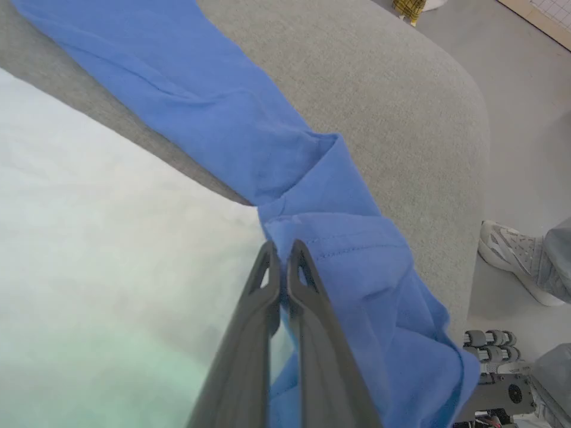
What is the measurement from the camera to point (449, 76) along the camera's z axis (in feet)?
1.00

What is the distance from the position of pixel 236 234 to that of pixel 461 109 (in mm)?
267

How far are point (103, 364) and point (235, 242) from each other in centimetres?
7.2

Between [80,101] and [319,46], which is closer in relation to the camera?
[80,101]

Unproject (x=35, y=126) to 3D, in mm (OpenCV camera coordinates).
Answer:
(-118, -42, 138)

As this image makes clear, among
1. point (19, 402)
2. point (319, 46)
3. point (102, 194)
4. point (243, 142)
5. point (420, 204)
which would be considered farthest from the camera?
point (319, 46)

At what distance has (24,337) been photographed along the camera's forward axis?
0.10 meters

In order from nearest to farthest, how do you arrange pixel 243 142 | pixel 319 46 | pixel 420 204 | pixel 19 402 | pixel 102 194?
pixel 19 402 → pixel 102 194 → pixel 243 142 → pixel 420 204 → pixel 319 46

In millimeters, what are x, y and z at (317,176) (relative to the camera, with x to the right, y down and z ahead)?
(19, -22, 176)

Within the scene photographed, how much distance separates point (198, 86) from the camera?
183mm

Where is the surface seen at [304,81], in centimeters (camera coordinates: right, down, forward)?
(1.5, -10.4, 23.1)

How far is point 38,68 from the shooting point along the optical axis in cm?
15.4

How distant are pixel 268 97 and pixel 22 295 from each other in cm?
16.8

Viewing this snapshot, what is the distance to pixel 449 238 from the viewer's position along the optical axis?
203 millimetres

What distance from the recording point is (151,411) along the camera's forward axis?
10.6 centimetres

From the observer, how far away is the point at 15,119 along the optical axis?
0.14m

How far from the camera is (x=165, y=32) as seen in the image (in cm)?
19.7

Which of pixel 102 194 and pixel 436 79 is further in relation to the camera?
pixel 436 79

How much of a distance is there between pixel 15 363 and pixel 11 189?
71 mm

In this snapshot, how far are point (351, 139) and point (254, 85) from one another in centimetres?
8.0

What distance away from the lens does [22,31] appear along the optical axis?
0.16 metres

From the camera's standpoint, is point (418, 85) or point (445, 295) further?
point (418, 85)
